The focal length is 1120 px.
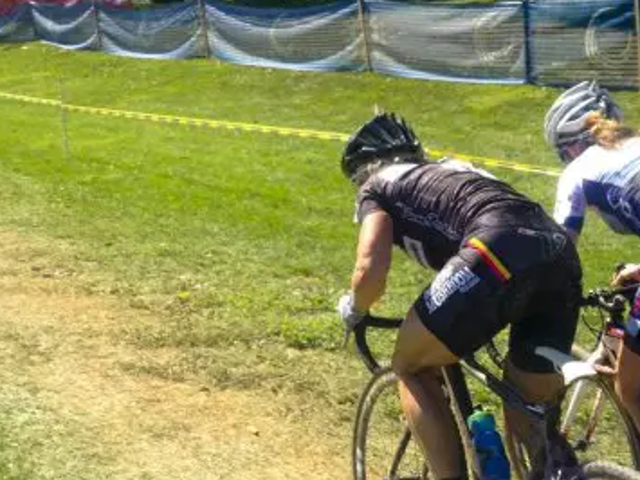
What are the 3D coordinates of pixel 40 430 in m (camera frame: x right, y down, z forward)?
(-1.72, 1.18, 6.92)

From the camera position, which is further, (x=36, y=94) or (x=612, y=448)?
(x=36, y=94)

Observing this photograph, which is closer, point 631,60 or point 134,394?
point 134,394

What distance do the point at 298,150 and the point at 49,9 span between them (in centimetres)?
2417

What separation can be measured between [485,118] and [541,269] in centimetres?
1492

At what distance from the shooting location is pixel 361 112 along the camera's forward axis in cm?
2094

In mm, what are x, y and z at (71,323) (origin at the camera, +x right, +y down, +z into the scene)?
(-2009, 680, 9087)

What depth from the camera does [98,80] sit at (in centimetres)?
2984

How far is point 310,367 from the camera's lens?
7.84 meters

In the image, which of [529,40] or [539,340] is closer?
[539,340]

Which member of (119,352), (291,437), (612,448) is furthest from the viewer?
(119,352)

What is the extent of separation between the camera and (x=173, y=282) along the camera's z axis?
1010 cm

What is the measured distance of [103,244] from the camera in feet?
38.1

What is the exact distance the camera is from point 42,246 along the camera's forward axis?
11.7 metres

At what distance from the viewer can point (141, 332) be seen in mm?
8772

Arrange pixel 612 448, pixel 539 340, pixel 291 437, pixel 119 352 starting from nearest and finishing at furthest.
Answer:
pixel 539 340, pixel 612 448, pixel 291 437, pixel 119 352

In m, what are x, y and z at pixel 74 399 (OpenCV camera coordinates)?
(-1.63, 1.06, 7.45)

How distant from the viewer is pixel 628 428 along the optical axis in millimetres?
4637

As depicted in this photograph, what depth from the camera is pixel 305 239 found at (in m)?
11.4

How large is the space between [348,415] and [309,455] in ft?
2.01

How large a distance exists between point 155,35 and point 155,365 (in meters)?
24.7

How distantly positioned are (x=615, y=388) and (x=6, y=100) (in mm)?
25224

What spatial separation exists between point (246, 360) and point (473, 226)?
412 cm
